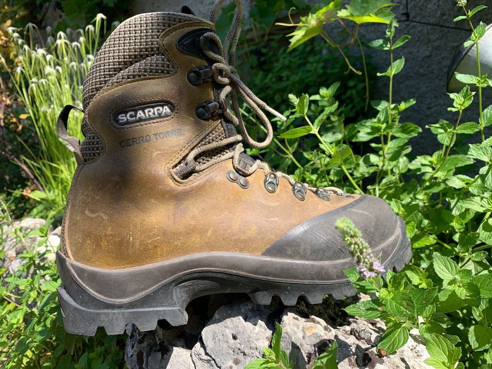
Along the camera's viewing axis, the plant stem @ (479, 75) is 59.8 centimetres out.
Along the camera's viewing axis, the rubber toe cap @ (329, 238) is 55.3 centimetres out.
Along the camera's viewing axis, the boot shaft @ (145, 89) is 53.0 centimetres out.
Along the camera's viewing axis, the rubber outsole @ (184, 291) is 54.1 centimetres out.
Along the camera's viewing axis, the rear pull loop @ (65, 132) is 58.5 centimetres out.
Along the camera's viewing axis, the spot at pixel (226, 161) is 56.0 centimetres out.
